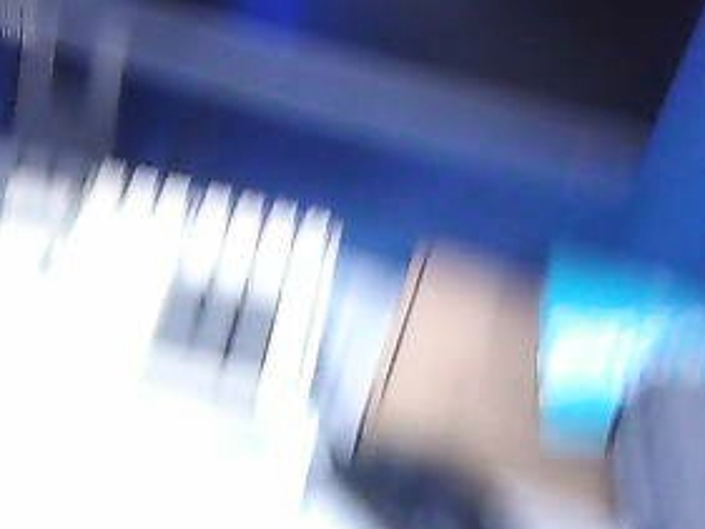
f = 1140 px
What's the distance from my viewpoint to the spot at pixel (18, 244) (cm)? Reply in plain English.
Looking through the camera, the spot at pixel (18, 244) is about 59.1 cm away.
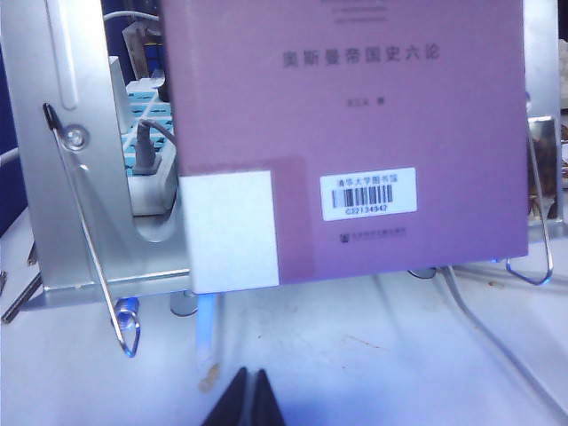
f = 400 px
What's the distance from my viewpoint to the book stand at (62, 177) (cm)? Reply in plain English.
Looking through the camera, the book stand at (62, 177) is about 18.2 cm away.
